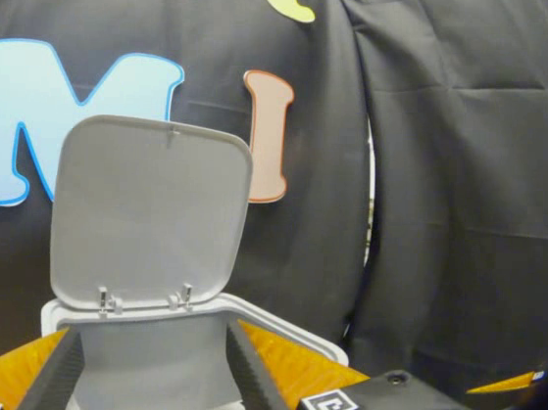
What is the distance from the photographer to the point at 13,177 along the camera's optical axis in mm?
364

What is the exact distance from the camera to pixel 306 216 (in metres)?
0.82

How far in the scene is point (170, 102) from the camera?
562 millimetres

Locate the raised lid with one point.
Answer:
(151, 211)

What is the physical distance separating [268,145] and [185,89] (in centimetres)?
23.7

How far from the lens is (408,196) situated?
79.6 centimetres

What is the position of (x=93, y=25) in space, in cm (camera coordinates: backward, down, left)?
(-43.6, -40.1, 30.8)

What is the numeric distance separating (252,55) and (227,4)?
173 mm

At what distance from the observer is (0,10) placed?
298 mm

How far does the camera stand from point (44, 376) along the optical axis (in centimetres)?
7.3

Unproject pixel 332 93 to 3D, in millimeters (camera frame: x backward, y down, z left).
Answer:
(-858, -352, -194)

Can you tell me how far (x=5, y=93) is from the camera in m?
0.33

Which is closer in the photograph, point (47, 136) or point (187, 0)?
point (47, 136)

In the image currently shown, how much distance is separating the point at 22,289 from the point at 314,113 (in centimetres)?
85.2

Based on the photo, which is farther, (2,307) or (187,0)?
(187,0)

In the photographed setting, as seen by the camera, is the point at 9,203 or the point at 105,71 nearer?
the point at 9,203

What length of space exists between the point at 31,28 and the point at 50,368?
61.6 cm

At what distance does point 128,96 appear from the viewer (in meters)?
0.49
